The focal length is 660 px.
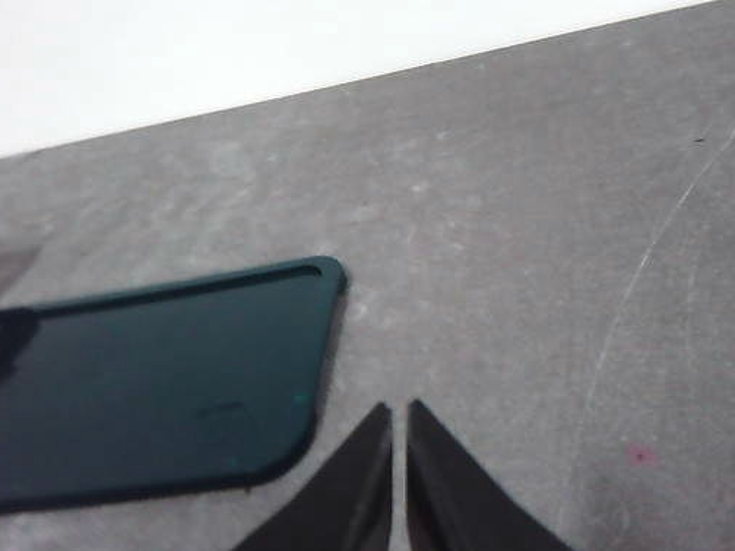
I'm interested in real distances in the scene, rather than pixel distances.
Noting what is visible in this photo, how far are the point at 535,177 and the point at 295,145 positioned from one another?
24.6 centimetres

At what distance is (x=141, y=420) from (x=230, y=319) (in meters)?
0.08

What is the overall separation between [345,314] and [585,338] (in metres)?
0.13

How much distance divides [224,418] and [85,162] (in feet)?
1.61

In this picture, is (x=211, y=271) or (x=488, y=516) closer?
(x=488, y=516)

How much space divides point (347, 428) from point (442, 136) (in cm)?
30.5

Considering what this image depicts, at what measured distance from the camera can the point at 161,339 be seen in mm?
388

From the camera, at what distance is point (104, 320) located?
1.389 feet

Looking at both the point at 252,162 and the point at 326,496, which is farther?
the point at 252,162

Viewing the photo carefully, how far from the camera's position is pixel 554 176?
0.43 metres

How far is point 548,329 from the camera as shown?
0.31 meters

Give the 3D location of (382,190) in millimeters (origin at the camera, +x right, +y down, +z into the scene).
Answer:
(11, -62, 480)

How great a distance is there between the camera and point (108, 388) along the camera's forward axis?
0.36 metres

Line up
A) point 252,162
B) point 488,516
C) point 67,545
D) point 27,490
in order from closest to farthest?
point 488,516, point 67,545, point 27,490, point 252,162

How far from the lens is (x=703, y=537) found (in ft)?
0.69

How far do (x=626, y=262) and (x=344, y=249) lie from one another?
0.17m

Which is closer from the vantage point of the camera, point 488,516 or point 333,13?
point 488,516

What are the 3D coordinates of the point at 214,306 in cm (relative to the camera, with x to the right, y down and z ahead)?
(-9.3, 1.9, 40.4)

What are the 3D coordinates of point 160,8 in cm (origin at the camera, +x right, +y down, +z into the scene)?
(-21.5, -27.8, 69.2)

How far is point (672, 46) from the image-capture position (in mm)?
561

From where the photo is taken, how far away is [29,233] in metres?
0.59

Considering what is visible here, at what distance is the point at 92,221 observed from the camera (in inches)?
22.54

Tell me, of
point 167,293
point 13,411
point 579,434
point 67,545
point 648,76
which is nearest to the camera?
point 579,434
